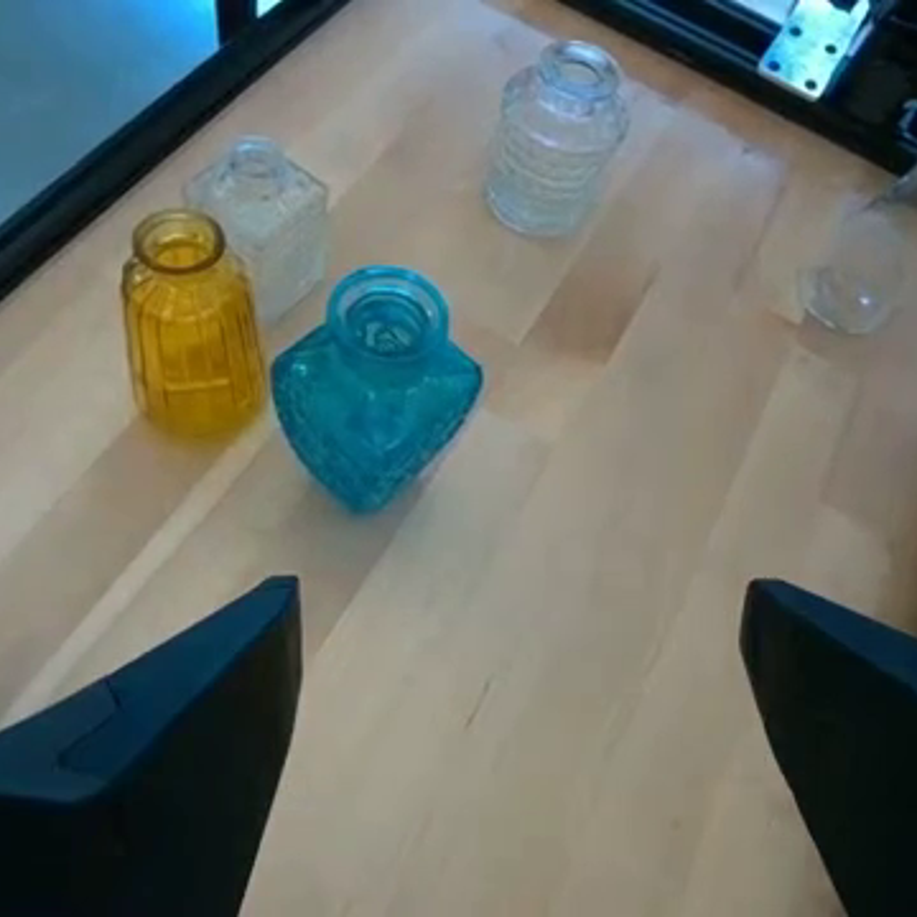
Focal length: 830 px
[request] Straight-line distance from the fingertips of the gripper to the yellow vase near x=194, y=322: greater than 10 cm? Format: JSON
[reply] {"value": true}
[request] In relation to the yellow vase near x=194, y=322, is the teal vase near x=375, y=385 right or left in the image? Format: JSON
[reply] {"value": "right"}
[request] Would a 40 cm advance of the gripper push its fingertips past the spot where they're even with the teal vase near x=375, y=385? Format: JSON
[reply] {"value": true}
